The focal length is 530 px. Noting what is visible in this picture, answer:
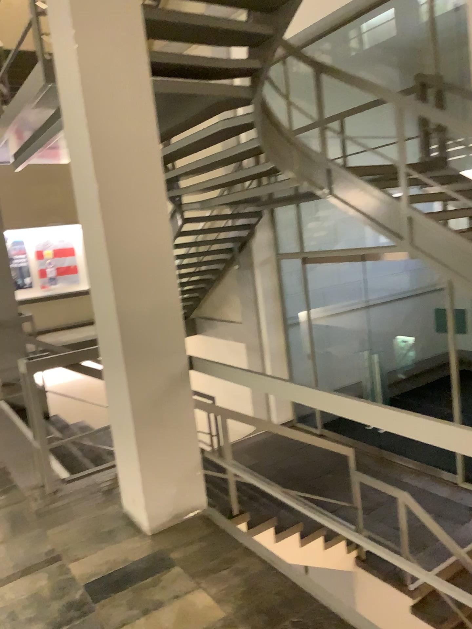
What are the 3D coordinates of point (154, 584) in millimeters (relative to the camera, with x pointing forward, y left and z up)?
(2391, 362, -1256)

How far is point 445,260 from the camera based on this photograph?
386 cm

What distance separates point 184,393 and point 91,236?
3.28 ft

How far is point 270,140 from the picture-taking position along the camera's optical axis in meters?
4.79

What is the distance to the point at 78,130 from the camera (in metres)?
2.60

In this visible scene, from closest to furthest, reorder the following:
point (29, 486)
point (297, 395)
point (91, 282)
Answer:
point (297, 395) → point (91, 282) → point (29, 486)

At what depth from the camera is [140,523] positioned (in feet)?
9.36

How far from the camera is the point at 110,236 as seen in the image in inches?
104

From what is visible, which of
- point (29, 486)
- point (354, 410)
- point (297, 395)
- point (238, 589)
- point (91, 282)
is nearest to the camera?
point (354, 410)

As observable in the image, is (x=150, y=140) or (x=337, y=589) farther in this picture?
(x=150, y=140)

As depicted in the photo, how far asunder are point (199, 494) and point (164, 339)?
3.10ft

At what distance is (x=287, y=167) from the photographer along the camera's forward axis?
4.85 m

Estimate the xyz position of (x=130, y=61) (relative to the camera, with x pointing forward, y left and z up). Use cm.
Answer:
(266, 53, 124)

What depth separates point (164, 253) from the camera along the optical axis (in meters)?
2.79

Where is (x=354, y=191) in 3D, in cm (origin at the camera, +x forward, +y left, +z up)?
(447, -101, 98)

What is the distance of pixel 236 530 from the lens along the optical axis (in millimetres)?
2758

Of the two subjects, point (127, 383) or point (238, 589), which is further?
point (127, 383)

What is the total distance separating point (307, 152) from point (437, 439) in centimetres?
376

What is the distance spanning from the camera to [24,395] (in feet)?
11.7

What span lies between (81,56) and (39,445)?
246cm

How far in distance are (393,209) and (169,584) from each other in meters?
3.12

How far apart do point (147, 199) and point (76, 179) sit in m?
0.36

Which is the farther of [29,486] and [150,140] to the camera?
[29,486]
